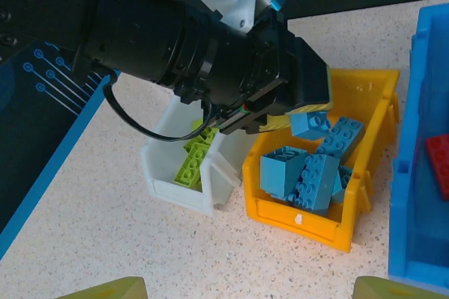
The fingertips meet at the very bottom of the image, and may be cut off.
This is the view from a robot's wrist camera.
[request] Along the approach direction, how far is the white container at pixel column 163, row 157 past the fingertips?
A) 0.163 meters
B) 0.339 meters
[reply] B) 0.339 meters
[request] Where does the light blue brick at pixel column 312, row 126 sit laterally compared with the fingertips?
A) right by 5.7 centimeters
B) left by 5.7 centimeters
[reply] A) right by 5.7 centimeters
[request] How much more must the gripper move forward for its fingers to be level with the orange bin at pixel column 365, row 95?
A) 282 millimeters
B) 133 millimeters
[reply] A) 282 millimeters
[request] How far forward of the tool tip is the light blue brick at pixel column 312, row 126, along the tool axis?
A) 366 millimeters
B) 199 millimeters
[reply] B) 199 millimeters
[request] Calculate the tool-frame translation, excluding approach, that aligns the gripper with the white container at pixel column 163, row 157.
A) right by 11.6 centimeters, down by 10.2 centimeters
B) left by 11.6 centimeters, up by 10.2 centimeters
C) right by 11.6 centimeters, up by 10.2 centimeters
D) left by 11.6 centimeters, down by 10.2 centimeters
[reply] D) left by 11.6 centimeters, down by 10.2 centimeters
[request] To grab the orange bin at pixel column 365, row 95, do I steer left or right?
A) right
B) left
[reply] A) right
